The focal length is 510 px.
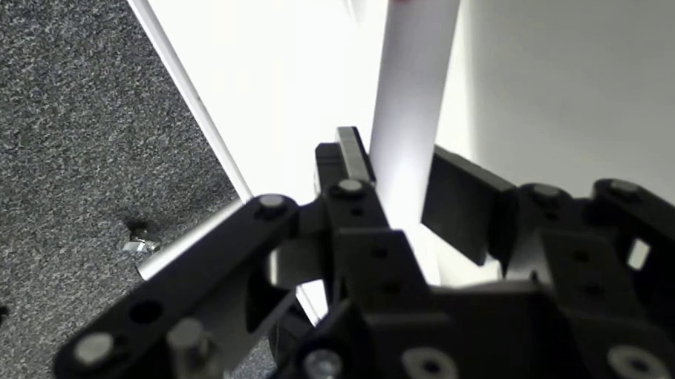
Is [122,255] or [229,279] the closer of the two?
[229,279]

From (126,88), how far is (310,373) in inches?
34.53

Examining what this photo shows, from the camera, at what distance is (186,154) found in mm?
995

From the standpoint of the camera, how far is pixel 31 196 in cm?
85.1

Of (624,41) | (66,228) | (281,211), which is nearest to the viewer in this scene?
(281,211)

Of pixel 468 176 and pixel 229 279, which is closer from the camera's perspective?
pixel 229 279

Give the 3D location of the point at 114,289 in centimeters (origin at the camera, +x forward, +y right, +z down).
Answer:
(106.7, -48.2, 21.7)

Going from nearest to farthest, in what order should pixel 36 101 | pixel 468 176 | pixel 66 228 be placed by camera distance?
pixel 468 176 < pixel 36 101 < pixel 66 228

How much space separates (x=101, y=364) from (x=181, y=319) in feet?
0.049

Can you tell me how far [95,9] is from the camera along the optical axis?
0.756 meters

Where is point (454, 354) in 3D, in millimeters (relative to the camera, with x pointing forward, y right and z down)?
(77, 17, 24)

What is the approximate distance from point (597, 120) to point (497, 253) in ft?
1.529

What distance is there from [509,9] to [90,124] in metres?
0.684

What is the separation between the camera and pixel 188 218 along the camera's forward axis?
1082 mm

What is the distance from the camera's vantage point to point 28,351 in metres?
1.018

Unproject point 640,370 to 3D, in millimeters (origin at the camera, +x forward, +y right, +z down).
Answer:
(78, 43, 26)

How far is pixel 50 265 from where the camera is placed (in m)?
0.944

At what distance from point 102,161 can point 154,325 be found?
2.977ft

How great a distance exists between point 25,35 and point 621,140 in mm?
794

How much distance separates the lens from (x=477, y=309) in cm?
9.6

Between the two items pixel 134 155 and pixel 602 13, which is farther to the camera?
pixel 134 155

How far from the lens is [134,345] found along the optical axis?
0.083m

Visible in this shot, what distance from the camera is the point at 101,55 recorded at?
0.798 m
